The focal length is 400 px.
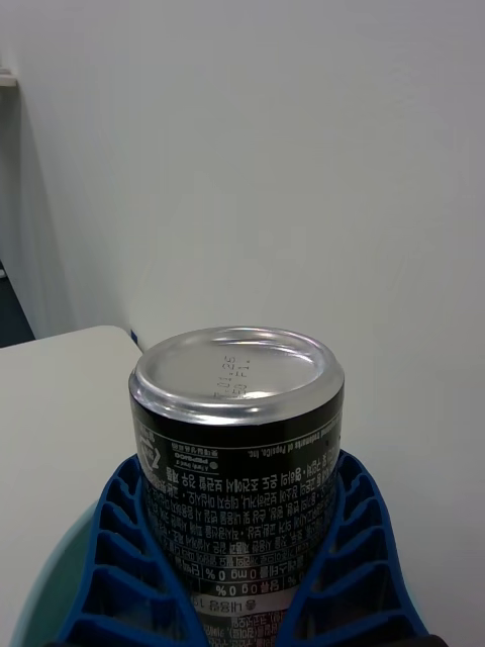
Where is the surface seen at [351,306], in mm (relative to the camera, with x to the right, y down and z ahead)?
(86, -15, 305)

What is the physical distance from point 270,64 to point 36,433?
1.552 feet

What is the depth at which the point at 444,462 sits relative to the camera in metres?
0.272

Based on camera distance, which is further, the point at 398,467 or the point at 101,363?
the point at 101,363

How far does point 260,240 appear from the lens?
14.66 inches

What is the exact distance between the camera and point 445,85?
8.56 inches

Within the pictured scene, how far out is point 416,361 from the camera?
0.888ft

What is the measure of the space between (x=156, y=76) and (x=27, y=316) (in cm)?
170.5

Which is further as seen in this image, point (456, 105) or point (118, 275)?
point (118, 275)

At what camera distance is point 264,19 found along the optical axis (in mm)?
308

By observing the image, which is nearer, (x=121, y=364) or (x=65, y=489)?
(x=65, y=489)

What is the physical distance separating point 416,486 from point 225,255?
275 mm

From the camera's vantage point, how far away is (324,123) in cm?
28.6

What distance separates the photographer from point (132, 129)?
528mm

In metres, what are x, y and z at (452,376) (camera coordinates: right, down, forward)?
(0.137, 0.032, 0.253)

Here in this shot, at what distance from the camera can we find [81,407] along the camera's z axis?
53.3 centimetres

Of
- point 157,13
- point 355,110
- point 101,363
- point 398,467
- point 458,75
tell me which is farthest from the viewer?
point 101,363

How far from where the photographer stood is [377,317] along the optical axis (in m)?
0.288

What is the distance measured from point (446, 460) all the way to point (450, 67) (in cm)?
24.1

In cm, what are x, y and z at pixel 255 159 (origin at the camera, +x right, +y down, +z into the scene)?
(1.5, -14.9, 35.2)

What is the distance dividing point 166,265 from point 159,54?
0.243 meters

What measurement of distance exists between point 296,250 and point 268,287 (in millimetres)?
53

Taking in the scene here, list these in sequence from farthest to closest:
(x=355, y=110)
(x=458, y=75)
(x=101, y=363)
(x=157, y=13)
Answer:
(x=101, y=363), (x=157, y=13), (x=355, y=110), (x=458, y=75)
